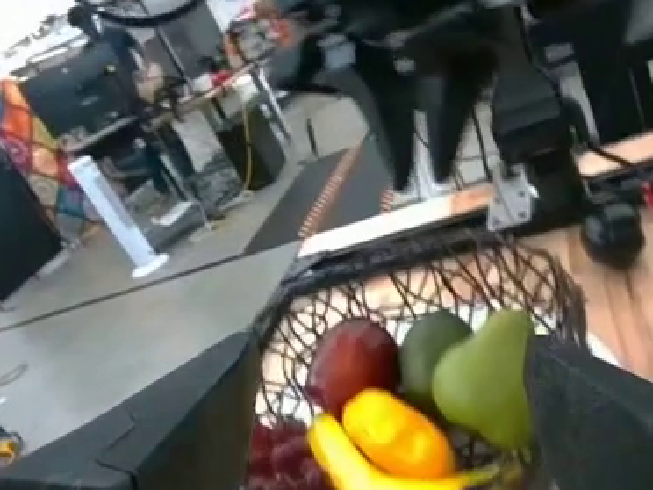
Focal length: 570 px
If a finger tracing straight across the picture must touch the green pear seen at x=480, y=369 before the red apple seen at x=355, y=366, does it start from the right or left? right
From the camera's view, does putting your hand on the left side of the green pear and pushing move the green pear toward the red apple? no
